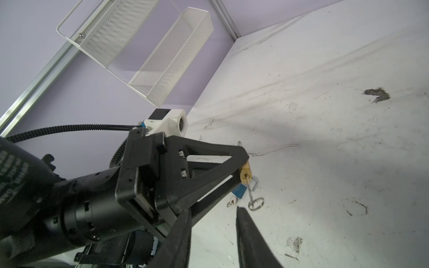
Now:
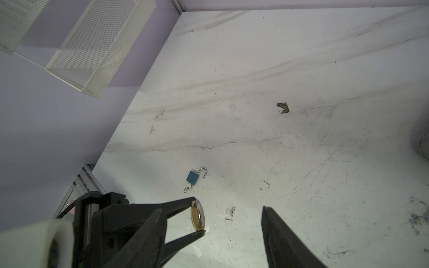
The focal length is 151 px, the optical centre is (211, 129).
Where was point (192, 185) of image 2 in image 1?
[238, 198]
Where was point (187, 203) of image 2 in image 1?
moved
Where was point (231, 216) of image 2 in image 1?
[296, 253]
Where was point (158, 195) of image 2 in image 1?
hidden
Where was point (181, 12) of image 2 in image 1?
[236, 39]
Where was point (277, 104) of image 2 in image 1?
[364, 92]
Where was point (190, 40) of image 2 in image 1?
[243, 56]
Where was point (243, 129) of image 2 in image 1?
[309, 129]
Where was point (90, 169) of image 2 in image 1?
hidden
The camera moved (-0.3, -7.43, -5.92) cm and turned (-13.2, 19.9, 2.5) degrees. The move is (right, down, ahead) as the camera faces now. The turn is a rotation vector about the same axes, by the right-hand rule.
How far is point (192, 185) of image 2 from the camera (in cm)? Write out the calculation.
Match in image 1: (238, 198)
Lens distortion: small, but non-square pixels can throw off triangulation
Estimated depth ≈ 37.8 cm
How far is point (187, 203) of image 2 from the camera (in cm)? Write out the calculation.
Match in image 1: it moved, so can't triangulate
Estimated depth ≈ 14.7 cm
